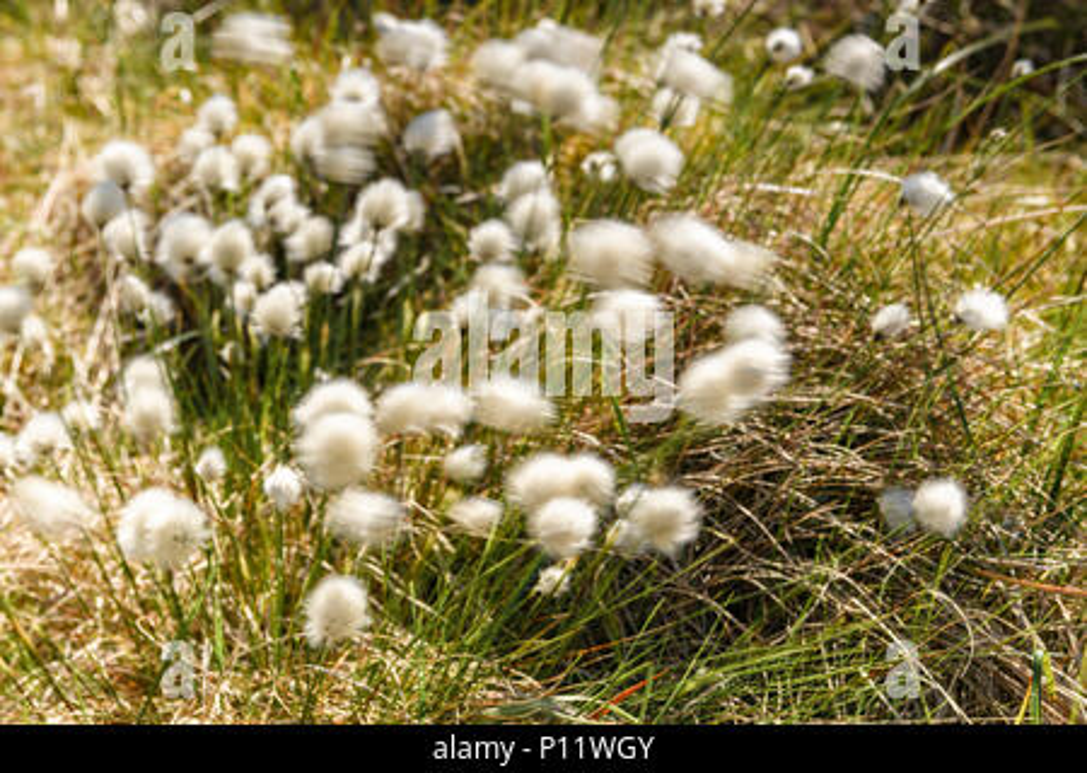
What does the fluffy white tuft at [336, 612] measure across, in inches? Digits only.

1.2

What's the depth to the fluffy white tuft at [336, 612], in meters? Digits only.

0.732

